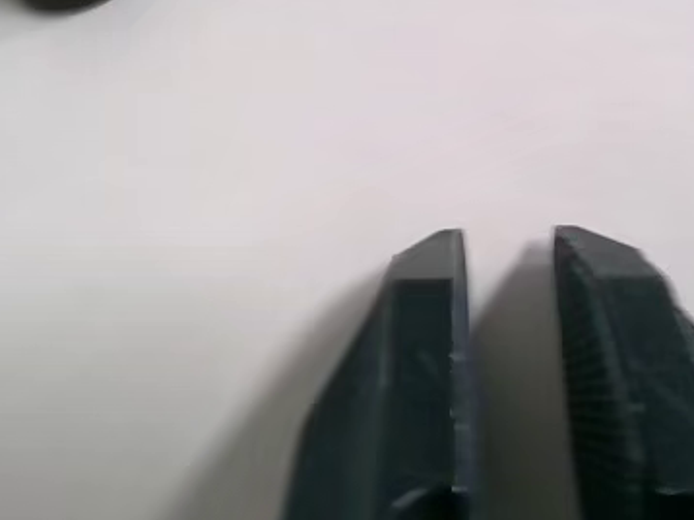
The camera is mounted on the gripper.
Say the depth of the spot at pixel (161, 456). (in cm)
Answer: 9.6 centimeters.
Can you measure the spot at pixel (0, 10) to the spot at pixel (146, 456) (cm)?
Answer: 8.9 centimeters.
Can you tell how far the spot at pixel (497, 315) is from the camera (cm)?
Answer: 9.7 centimeters.
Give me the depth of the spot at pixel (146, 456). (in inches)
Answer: 3.8 inches.
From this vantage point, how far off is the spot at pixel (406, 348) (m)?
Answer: 0.071 meters.
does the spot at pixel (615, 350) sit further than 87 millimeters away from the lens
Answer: No.
